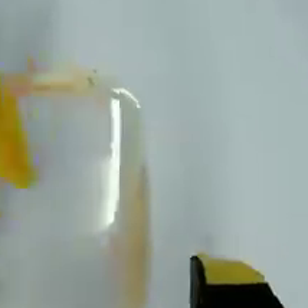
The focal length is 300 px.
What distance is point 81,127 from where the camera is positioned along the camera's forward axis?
0.729 ft

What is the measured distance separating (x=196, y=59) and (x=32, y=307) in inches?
9.00

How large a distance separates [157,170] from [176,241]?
0.052 meters

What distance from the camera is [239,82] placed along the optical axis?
0.786 ft

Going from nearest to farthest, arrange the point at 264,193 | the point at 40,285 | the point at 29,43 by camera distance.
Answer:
the point at 40,285, the point at 264,193, the point at 29,43

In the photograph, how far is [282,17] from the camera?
262mm

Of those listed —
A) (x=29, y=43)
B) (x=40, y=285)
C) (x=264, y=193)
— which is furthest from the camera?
(x=29, y=43)

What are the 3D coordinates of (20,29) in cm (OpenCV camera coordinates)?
(-12.0, -11.6, 24.5)

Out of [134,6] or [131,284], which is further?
[134,6]

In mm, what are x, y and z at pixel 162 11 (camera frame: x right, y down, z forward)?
(12, -129, 256)

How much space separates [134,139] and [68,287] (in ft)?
0.382

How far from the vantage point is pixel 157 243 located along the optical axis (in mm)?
203

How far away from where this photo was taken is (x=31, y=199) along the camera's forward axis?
205mm

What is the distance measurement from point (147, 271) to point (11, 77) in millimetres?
190

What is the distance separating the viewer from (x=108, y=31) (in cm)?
24.7

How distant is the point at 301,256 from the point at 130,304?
0.131m

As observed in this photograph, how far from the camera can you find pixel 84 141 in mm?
219

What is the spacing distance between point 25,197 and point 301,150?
0.710 feet

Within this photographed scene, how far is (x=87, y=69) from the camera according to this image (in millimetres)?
236

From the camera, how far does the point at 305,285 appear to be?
20.0cm

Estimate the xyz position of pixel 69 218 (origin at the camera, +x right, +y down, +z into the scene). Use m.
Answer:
(-0.057, 0.046, 0.204)

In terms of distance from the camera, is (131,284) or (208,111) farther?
(208,111)
